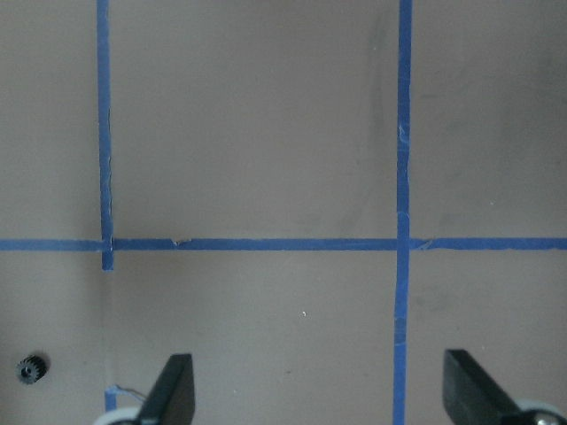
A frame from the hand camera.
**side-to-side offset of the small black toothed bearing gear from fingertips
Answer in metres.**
left 0.226 m

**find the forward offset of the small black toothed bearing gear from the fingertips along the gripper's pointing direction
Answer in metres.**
0.175 m

